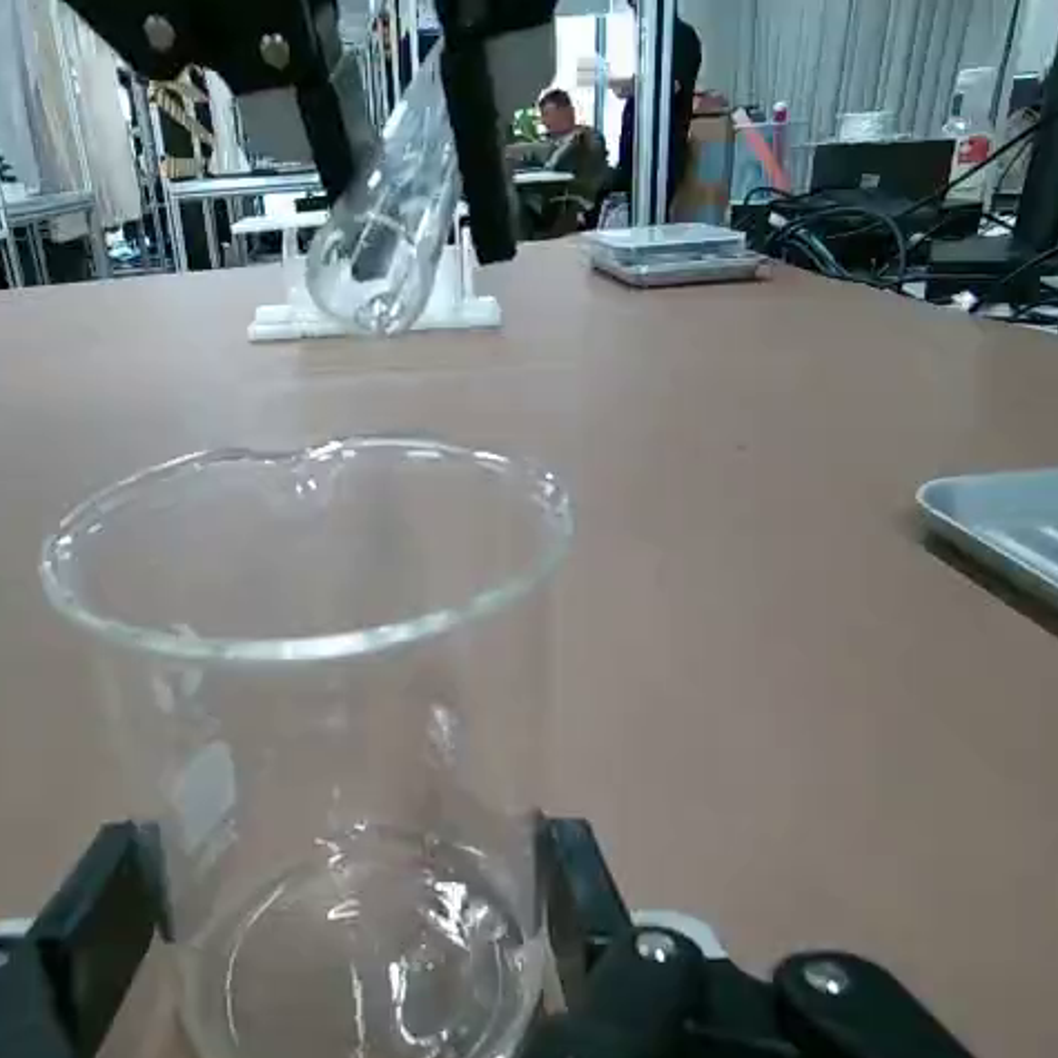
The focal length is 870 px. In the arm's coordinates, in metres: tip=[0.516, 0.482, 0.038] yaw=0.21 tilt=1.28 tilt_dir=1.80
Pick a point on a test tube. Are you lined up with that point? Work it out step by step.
Test tube: pixel (388, 210)
Going straight down, the gripper lands at: (354, 840)
Error right in the image ≈ 0.011 m
Error up in the image ≈ 0.181 m
Image right, in the arm's axes = (cos(yaw), sin(yaw)) = (cos(0.21), sin(0.21)) = (0.978, 0.208)
Image up, in the arm's axes = (-sin(yaw), cos(yaw)) = (-0.208, 0.978)
Move = error right × image right + error up × image up = 0.011 × (0.978, 0.208) + 0.181 × (-0.208, 0.978) = (-0.027, 0.179) m
New position = tip + move = (0.516, 0.482) + (-0.027, 0.179) = (0.489, 0.661) m
Distance to move = √((-0.027)² + 0.179²) = 0.181 m
Lined up (within 0.02 m)? 0.181 ≥ 0.02, so no
